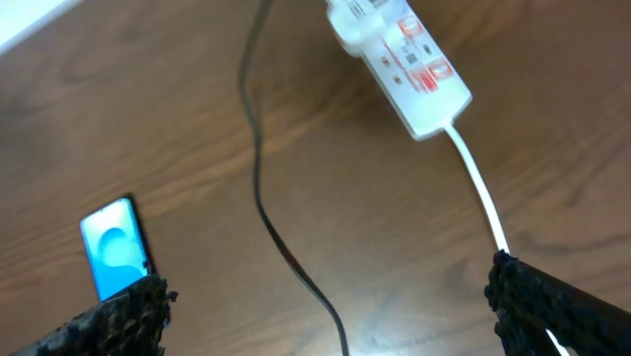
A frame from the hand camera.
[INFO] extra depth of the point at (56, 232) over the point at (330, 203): 68 millimeters
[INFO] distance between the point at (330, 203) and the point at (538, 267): 198 millimeters
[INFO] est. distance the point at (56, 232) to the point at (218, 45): 311 millimeters
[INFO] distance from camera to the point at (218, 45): 397 millimeters
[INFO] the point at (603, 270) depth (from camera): 278 millimeters
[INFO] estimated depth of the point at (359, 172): 336 millimeters
